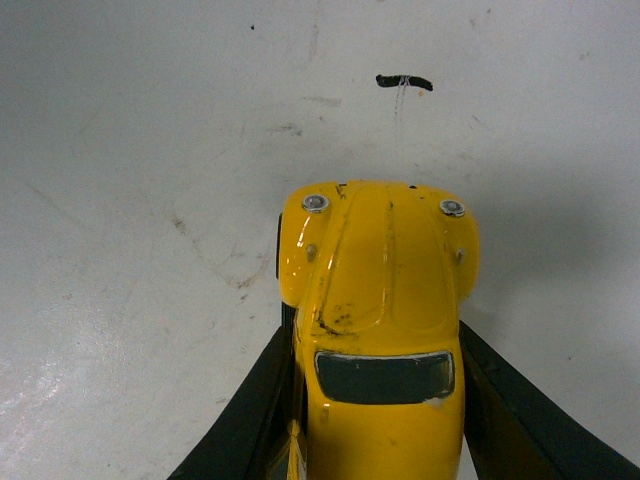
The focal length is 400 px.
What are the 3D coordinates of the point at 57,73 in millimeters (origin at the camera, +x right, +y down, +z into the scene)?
(-65, -42, 97)

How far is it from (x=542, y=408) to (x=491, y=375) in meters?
0.01

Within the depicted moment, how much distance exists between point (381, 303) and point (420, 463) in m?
0.03

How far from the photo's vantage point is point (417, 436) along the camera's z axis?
0.07 m

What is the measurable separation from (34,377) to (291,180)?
93 millimetres

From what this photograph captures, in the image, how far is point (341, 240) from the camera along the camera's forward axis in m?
0.08

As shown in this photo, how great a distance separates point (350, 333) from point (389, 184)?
0.03 meters

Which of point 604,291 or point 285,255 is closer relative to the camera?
point 285,255

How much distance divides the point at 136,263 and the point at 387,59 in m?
0.09

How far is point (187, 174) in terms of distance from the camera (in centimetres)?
10.6

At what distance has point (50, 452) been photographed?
4.68 inches

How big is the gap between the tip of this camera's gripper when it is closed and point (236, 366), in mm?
39

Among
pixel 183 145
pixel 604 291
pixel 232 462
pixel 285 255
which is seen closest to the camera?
pixel 232 462

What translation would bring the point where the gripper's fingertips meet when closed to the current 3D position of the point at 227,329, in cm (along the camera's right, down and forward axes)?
(-3.5, 0.2, 1.4)

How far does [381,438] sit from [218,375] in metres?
0.06

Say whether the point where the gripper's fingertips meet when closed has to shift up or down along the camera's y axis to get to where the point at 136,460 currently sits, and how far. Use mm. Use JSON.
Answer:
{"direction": "down", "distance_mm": 44}

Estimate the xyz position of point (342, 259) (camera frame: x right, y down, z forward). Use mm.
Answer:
(4, 3, 79)

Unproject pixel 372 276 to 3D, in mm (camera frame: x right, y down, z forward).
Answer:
(10, 6, 79)

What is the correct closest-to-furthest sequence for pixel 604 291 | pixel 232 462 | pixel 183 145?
1. pixel 232 462
2. pixel 183 145
3. pixel 604 291

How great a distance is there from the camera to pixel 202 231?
10.9 centimetres

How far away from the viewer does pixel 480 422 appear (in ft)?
0.26

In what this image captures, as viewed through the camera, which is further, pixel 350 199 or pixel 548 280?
pixel 548 280

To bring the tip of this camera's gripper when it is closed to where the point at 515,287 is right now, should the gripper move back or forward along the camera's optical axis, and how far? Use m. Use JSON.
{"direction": "forward", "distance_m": 0.022}

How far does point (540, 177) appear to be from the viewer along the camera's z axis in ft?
0.39

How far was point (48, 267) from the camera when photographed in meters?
0.11

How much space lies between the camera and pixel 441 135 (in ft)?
0.37

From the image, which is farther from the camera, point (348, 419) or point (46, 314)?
point (46, 314)
